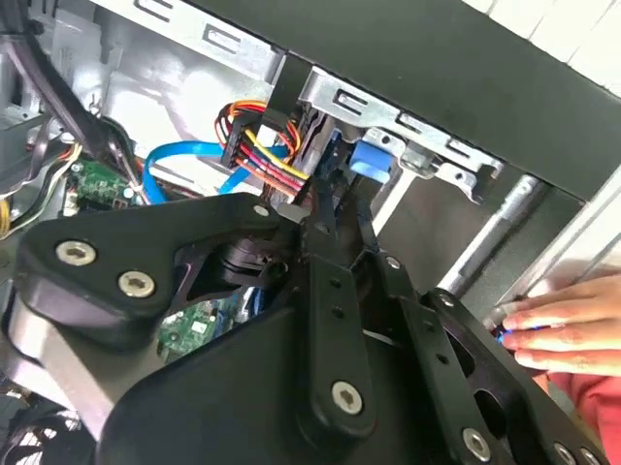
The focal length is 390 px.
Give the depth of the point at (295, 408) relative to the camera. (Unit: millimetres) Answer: 64 millimetres
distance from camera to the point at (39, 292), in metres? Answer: 0.063 metres
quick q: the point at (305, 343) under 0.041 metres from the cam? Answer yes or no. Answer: no
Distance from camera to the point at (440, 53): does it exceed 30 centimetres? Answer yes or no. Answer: no
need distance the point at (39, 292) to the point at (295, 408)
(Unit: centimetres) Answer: 4.7 centimetres
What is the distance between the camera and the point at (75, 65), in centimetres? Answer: 22.4 centimetres
